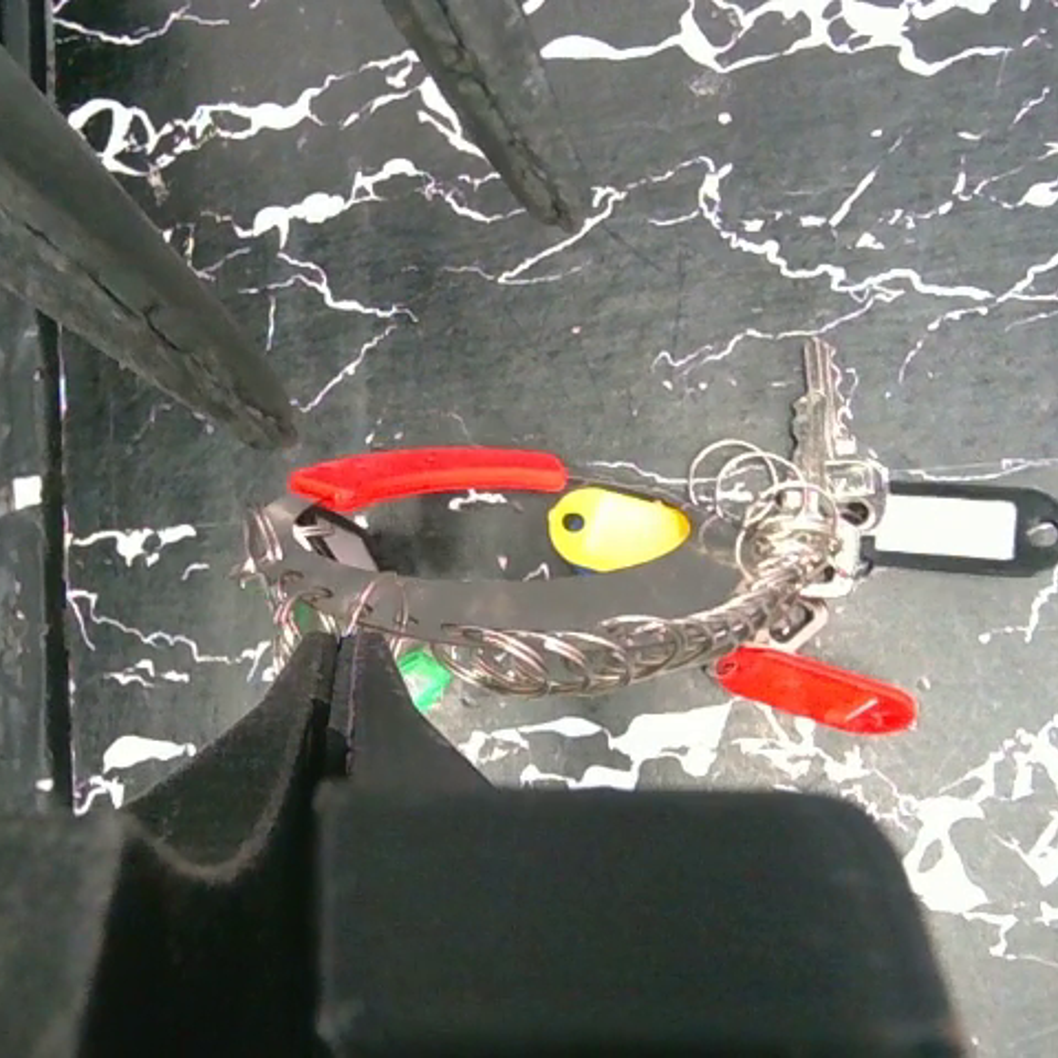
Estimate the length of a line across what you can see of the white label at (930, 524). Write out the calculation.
Real size ≈ 3.2 cm
Endpoints: (881, 521), (1017, 532)
Apparent size = √((1017 - 881)² + (532 - 521)²) = 136 px
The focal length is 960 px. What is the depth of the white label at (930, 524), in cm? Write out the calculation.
Distance from the camera = focal length · real size / apparent size = 960 · 3.2 / 136 = 22.6 cm
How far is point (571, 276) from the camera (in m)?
0.268
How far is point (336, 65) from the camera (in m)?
0.291
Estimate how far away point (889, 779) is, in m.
0.239
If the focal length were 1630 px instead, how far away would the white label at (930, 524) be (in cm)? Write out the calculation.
Distance from the camera = focal length · real size / apparent size = 1630 · 3.2 / 136 = 38.4 cm
